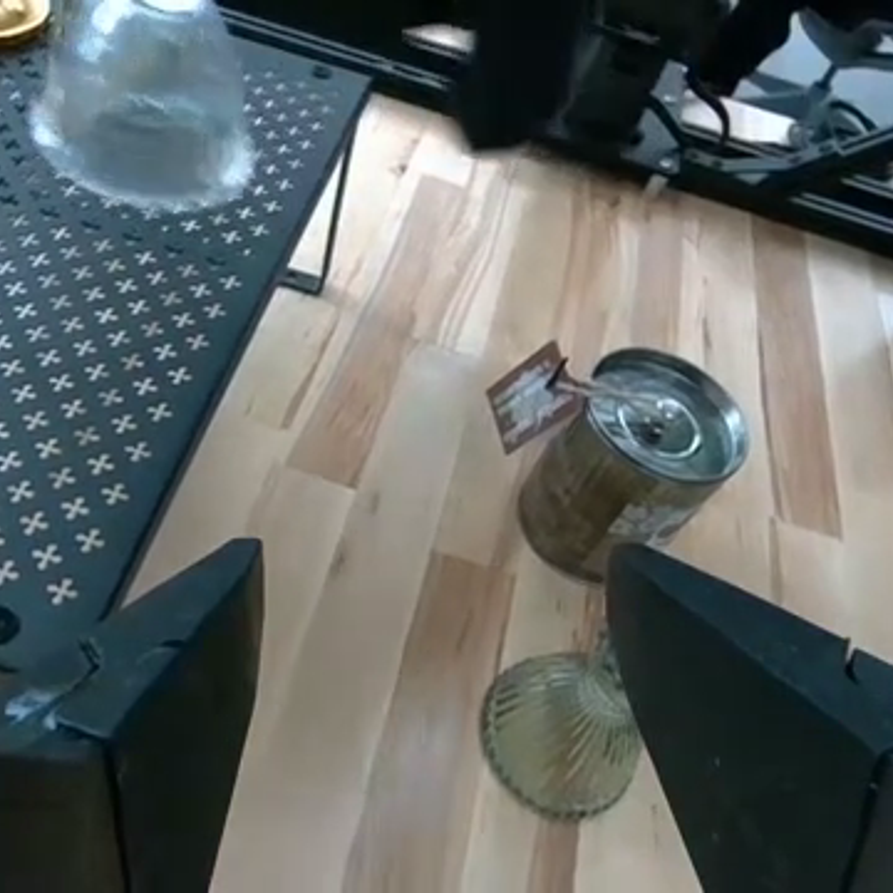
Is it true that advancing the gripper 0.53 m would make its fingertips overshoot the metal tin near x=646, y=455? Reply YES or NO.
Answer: YES
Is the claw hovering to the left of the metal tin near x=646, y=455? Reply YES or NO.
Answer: YES
